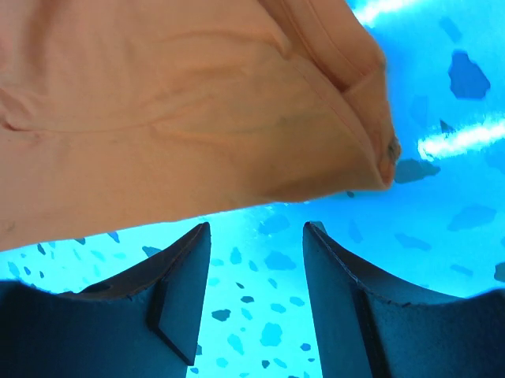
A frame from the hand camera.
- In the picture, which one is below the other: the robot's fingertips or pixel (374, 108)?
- the robot's fingertips
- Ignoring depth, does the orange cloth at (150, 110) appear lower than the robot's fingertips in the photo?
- no
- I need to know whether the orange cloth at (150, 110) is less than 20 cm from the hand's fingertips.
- yes
